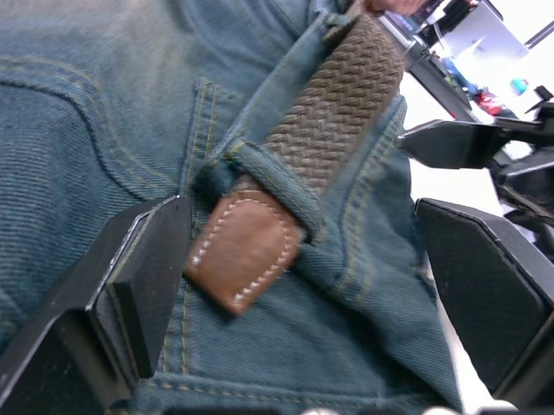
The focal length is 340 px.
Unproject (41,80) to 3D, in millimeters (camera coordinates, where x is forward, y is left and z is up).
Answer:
(87, 61, 33)

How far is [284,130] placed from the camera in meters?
0.133

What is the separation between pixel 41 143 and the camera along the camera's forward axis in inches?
3.14

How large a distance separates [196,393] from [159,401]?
0.42 inches

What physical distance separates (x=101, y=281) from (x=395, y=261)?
0.439 feet

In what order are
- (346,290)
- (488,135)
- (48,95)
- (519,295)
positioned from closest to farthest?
(519,295), (48,95), (346,290), (488,135)

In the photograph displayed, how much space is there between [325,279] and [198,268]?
47mm

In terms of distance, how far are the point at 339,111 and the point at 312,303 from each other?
79mm

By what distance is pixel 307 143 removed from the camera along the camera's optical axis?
0.133 meters

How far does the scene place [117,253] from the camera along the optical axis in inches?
2.52

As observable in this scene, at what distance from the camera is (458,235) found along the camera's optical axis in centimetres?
8.0

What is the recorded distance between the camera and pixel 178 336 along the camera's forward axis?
0.310ft

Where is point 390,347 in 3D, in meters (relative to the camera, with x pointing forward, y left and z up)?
(0.124, -0.042, -0.052)

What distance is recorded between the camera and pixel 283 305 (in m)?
0.118

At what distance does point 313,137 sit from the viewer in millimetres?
135

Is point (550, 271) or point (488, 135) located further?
point (488, 135)

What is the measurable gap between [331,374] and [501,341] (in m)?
0.063

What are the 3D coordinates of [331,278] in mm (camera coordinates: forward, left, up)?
(123, -20, -26)

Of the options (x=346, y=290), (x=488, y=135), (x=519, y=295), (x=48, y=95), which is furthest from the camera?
(x=488, y=135)

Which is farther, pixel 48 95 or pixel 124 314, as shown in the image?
pixel 48 95

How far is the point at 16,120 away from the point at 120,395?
66mm

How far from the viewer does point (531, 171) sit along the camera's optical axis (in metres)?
0.144

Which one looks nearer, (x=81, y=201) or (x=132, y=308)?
(x=132, y=308)
